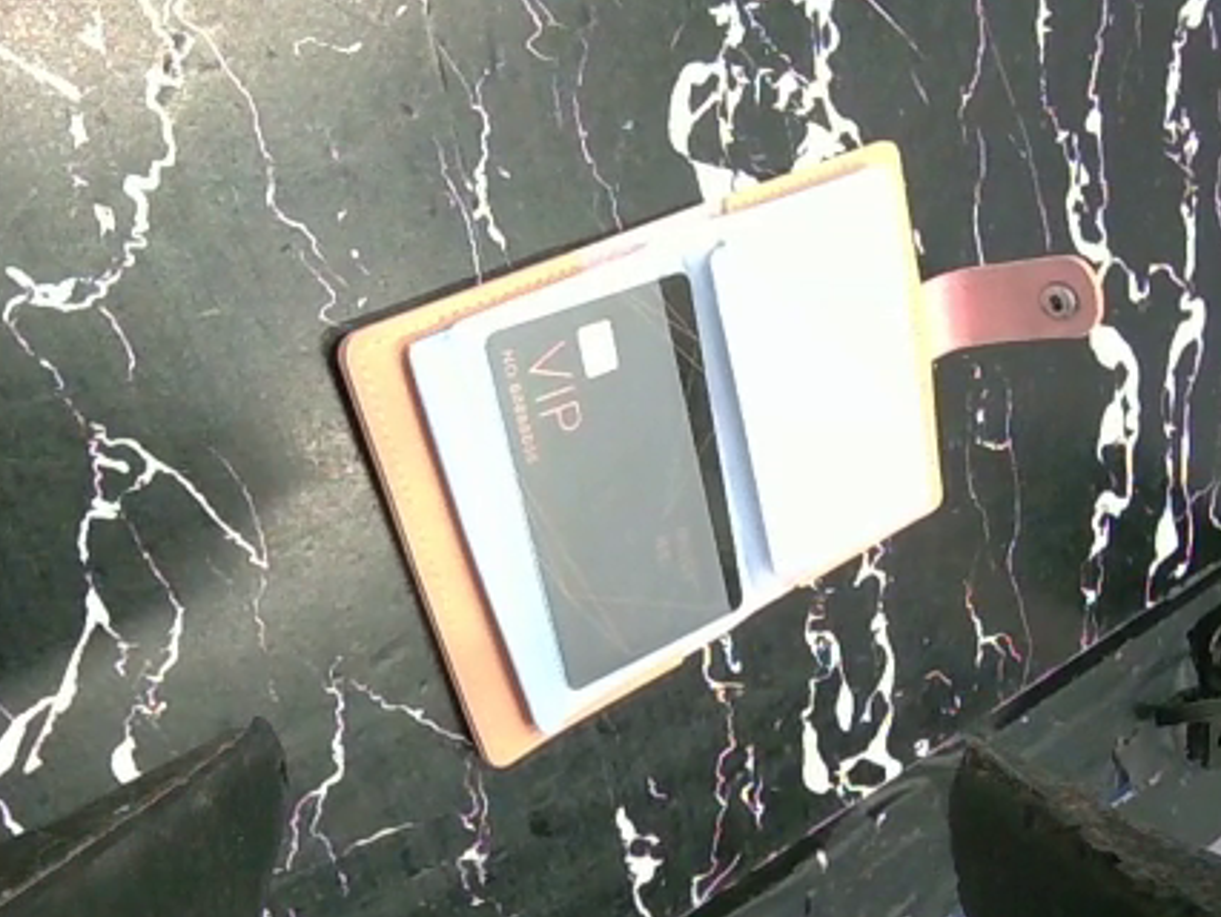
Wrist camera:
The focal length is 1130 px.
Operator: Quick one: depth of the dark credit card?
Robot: Approx. 24.8 cm
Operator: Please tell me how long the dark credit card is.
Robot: Approx. 8.3 cm
